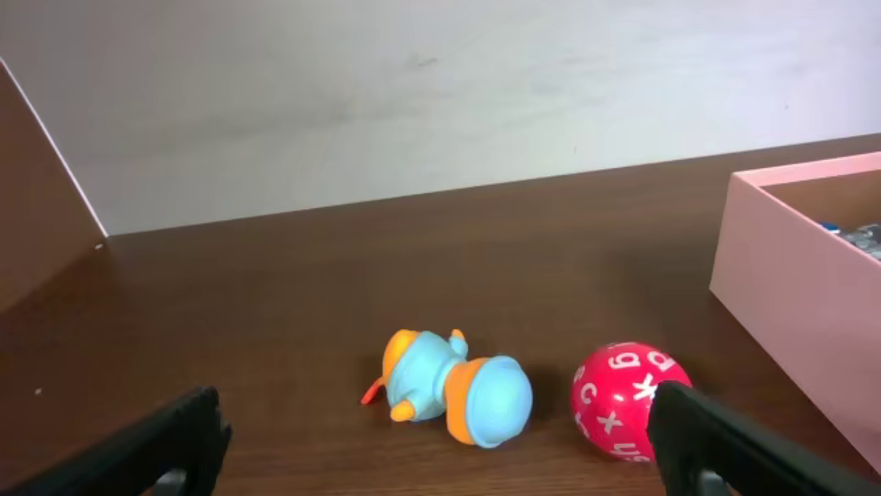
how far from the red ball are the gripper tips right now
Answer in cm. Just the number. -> 16.9
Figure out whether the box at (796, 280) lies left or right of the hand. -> right
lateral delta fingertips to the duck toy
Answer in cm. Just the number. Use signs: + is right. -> 2.1
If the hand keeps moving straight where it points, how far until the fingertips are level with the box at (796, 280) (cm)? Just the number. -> 15.6
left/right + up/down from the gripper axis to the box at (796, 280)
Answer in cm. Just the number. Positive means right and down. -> 20.9, 5.9
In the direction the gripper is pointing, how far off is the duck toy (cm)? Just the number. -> 12.3
